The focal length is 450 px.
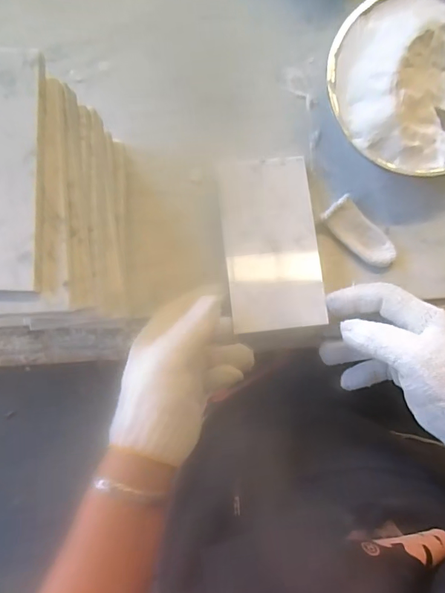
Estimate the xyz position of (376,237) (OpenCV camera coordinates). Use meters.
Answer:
(0.135, -0.050, 0.387)

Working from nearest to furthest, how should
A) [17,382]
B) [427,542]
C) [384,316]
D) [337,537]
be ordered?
1. [427,542]
2. [337,537]
3. [384,316]
4. [17,382]

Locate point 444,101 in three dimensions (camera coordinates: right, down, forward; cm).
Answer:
(18.2, -15.7, 37.3)

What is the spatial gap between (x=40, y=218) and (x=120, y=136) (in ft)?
0.483

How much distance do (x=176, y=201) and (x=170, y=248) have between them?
1.68 inches

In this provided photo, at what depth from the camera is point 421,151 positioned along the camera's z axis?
1.184ft

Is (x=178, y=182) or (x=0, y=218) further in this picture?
(x=178, y=182)

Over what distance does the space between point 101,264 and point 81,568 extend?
0.714 feet

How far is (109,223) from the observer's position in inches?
14.75

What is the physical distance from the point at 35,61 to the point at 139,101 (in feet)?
0.404

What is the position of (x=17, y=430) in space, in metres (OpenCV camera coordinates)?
(-0.557, 0.374, 1.255)

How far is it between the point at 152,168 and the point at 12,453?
3.666ft

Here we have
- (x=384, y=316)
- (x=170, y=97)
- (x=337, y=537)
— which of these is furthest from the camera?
(x=170, y=97)

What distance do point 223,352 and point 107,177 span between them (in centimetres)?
16.6

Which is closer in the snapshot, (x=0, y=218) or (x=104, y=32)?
(x=0, y=218)

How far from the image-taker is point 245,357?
0.357m

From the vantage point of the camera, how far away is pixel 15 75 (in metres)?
0.319

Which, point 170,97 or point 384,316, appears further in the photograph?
point 170,97

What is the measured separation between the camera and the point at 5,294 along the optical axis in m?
0.314

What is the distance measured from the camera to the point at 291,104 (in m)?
0.417

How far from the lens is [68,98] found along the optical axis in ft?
1.108

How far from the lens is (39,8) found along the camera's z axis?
44.4 centimetres

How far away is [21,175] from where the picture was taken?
1.035ft
